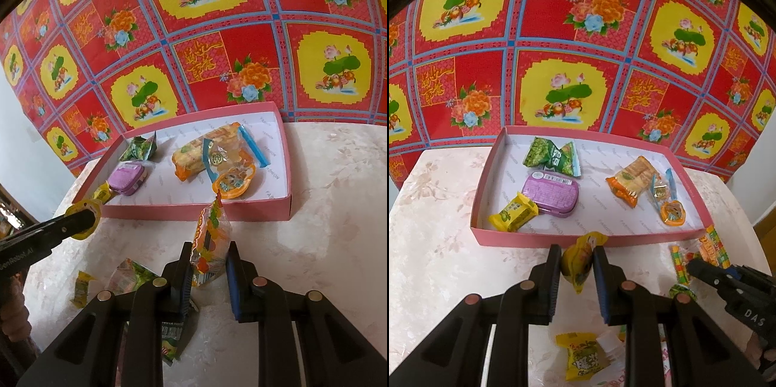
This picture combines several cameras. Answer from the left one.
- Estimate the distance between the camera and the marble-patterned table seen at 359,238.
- 3.8 inches.
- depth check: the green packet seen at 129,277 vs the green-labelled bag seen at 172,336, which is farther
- The green packet.
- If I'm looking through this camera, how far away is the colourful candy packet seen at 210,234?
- 3.8 inches.
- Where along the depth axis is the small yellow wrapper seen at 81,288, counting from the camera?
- 5.7 inches.
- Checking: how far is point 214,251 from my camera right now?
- 3.7 inches.
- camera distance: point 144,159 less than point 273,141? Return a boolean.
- False
